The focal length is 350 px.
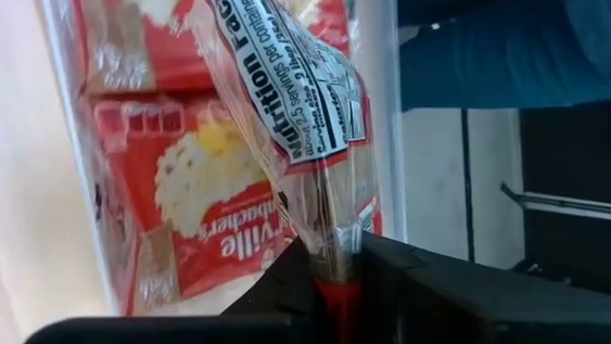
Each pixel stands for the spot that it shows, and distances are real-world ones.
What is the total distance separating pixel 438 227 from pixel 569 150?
2.954 feet

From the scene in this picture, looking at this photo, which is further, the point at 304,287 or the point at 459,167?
the point at 459,167

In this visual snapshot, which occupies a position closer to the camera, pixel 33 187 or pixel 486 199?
pixel 33 187

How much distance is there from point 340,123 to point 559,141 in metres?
2.363

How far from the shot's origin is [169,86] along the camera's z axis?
16.4 cm

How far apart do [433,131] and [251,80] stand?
1736 mm

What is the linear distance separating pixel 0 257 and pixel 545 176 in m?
2.457

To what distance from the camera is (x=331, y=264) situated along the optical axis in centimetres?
8.0

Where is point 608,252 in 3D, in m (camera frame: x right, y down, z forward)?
(1.694, 0.451, 1.983)

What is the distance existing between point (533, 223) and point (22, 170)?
261.6 cm

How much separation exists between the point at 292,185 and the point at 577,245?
2611mm

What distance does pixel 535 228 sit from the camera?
223.2 centimetres

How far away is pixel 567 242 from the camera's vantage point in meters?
2.123

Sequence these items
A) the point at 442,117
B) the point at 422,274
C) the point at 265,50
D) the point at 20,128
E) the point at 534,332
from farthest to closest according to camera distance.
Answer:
the point at 442,117, the point at 20,128, the point at 265,50, the point at 422,274, the point at 534,332

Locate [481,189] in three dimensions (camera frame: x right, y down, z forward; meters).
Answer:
(0.993, 0.100, 2.007)

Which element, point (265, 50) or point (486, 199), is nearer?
point (265, 50)

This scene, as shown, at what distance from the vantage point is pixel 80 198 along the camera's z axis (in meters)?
0.186

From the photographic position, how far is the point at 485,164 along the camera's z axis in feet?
6.671

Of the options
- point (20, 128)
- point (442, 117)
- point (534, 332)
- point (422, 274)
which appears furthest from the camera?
point (442, 117)

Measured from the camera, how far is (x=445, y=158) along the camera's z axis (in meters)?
1.766

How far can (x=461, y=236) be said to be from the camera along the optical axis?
6.223 feet

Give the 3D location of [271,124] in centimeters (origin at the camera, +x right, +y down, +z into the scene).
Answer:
(-0.8, -1.1, 8.2)

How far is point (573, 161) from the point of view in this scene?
6.423 feet
